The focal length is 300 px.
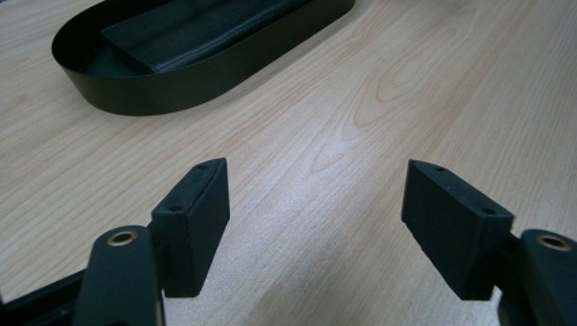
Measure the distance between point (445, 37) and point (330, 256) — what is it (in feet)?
0.723

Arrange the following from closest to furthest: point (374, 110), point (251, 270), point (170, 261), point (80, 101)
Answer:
point (170, 261) → point (251, 270) → point (374, 110) → point (80, 101)

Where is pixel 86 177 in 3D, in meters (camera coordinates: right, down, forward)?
(-0.118, 0.008, 0.171)

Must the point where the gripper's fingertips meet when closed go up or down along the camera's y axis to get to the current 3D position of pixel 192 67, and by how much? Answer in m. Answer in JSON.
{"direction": "up", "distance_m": 0.068}

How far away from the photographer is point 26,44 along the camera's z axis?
0.285m

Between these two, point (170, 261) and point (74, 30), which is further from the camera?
point (74, 30)

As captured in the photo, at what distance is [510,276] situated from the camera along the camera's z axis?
63 mm

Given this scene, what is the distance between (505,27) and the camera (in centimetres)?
25.3

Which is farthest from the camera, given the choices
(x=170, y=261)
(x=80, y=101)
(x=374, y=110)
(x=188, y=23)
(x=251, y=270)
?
(x=188, y=23)

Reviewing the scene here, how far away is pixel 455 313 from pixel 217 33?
0.751ft

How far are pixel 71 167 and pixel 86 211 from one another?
0.127 ft

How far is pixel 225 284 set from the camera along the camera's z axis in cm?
12.7

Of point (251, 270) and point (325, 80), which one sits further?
point (325, 80)

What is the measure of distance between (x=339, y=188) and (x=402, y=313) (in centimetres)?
6.4

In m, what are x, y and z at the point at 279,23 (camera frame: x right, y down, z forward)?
(-0.007, -0.105, 0.221)

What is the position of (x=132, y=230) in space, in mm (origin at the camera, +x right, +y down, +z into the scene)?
(-36, 15, 68)

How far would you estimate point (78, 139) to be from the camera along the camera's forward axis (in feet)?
0.630

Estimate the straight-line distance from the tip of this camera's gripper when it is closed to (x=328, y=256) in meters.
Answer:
0.041

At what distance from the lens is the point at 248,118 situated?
196mm

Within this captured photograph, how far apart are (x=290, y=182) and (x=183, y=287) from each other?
0.312 feet

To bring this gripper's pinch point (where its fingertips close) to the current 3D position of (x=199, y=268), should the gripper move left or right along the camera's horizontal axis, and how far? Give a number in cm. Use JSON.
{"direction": "left", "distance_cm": 3.2}

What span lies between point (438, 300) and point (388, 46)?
0.200 metres

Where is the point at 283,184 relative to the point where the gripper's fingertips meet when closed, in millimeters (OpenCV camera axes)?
(-12, 4, 47)

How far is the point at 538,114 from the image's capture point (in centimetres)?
18.3

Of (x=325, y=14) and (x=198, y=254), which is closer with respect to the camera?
(x=198, y=254)

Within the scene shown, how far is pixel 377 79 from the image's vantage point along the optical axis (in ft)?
0.711

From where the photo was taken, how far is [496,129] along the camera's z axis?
17.7cm
